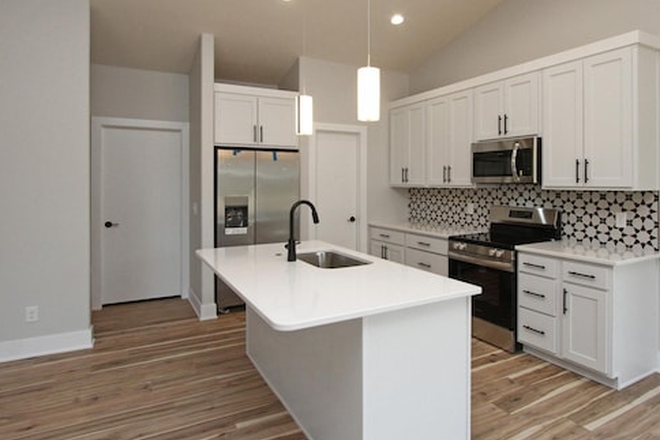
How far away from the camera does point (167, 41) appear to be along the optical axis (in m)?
4.34

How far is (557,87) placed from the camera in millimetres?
3156

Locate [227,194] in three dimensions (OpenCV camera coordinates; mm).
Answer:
(-1036, -270, 4534)

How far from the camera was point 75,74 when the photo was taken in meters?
3.58

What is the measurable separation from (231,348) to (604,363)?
2.76m

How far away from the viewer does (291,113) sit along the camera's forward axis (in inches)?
187

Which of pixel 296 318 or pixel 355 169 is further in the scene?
pixel 355 169

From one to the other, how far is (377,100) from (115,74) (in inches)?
150

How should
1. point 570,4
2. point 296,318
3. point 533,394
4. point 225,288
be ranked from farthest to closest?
point 225,288 → point 570,4 → point 533,394 → point 296,318

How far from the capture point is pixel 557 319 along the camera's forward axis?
300cm

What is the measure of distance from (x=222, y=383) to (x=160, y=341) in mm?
1121

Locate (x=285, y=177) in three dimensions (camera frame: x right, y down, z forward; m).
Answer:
(-0.47, -0.47, 4.78)

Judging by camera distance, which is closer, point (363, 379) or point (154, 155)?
point (363, 379)

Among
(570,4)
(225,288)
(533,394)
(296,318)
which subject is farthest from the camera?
(225,288)

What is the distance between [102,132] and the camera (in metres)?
4.84

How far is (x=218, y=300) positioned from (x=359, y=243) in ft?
5.62

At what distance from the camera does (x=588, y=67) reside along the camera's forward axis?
2.93 meters

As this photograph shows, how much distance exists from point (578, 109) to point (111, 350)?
4.08 m

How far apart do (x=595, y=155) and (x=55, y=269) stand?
13.8 ft

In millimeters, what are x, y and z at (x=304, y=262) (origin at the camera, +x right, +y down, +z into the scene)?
(-153, 267, 2808)

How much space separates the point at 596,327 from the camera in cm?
273

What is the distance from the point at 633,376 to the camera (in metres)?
2.79

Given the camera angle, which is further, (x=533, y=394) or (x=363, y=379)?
(x=533, y=394)
